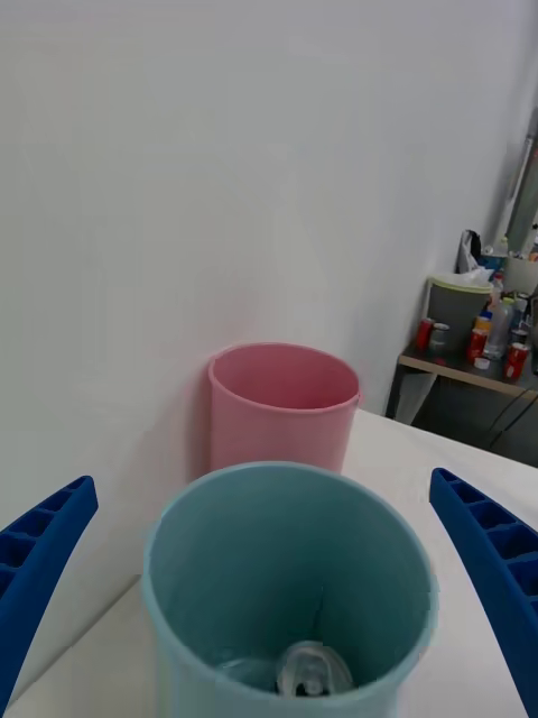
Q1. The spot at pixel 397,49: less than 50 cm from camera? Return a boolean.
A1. false

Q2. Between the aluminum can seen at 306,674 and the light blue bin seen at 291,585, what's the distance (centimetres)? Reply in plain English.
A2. Measured point to point, the aluminum can seen at 306,674 and the light blue bin seen at 291,585 are 7.3 cm apart.

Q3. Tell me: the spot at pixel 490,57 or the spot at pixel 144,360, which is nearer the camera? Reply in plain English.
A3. Weighing the spot at pixel 490,57 against the spot at pixel 144,360 for camera distance, the nearer is the spot at pixel 144,360.

